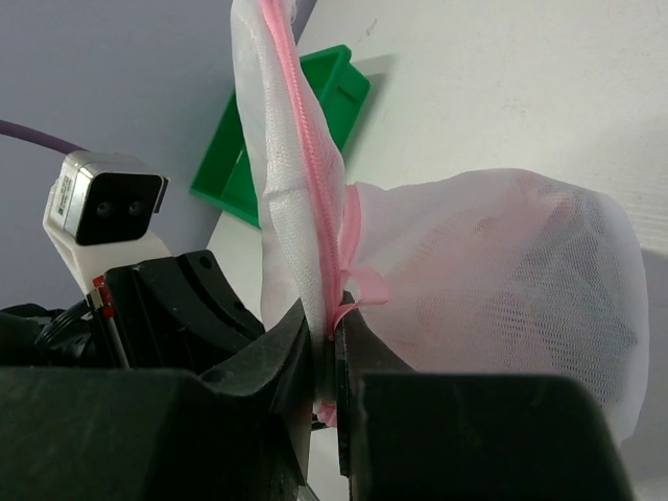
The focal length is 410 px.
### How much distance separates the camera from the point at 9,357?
20.6 centimetres

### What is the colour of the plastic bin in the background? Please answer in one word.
Green

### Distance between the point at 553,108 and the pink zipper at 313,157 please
28.5 centimetres

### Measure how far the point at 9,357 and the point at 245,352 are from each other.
19.2 centimetres

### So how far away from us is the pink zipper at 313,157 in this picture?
11.1 centimetres

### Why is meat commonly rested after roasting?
Resting allows the juices to redistribute, so that less liquid is lost when the meat is carved.

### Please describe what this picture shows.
A black gripper holds a mesh bag above a pale surface, with another robotic arm and a plastic bin nearby.

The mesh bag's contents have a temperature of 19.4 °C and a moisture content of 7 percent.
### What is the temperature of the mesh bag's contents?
The temperature of the mesh bag's contents is 19.4 °C.

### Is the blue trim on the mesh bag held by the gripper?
The trim is pink, not blue.

